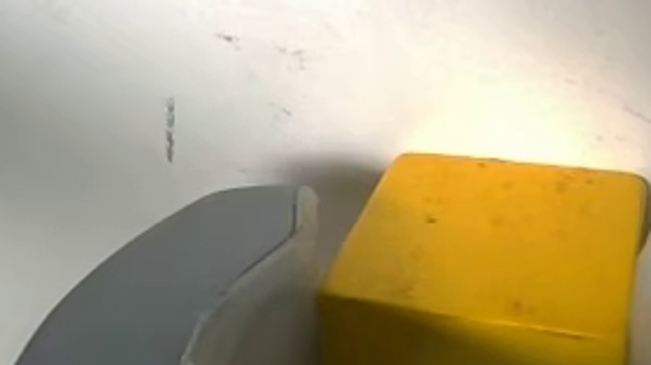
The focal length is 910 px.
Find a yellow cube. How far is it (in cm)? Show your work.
Pixel: (477, 284)
Endpoints: (321, 322), (625, 361)
Size in pixels = sqrt((625 - 321)^2 + (361 - 322)^2) = 306 px
Actual size ≈ 3.8 cm
Depth = focal length * actual size / size in pixels = 910 * 3.8 / 306 = 11.3 cm
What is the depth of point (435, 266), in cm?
12.0
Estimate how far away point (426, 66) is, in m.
0.138
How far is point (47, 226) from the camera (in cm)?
18.8
